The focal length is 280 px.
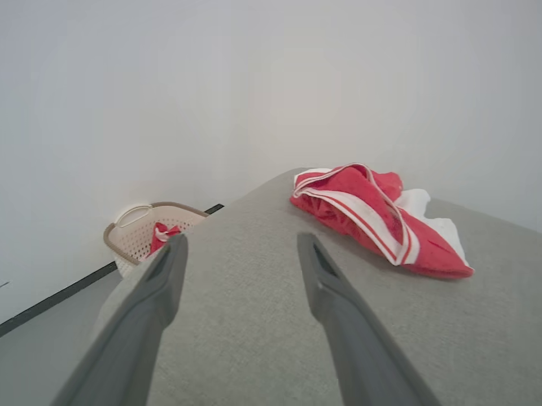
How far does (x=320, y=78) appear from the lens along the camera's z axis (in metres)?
0.660

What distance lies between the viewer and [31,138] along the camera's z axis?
480 mm

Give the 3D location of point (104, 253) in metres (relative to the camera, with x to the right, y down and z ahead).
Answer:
(-0.452, 0.138, 0.714)

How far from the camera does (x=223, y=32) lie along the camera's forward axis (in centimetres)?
73.2

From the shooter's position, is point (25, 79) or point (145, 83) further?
point (145, 83)

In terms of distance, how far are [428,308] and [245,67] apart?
704 millimetres

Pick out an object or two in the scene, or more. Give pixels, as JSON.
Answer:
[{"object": "basket", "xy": [134, 247]}]

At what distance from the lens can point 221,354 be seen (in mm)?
217

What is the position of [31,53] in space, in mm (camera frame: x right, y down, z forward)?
(-424, -267, 433)

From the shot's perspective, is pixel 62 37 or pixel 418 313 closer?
pixel 418 313

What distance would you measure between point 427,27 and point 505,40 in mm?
131

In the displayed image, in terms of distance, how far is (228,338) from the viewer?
23.0 centimetres

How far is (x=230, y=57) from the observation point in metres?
0.749

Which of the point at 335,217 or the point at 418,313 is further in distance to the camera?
the point at 335,217

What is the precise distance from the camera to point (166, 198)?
84.1 centimetres

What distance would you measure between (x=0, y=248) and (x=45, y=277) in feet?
0.414

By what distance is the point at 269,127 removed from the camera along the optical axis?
0.786 m

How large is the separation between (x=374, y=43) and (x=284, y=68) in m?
0.212
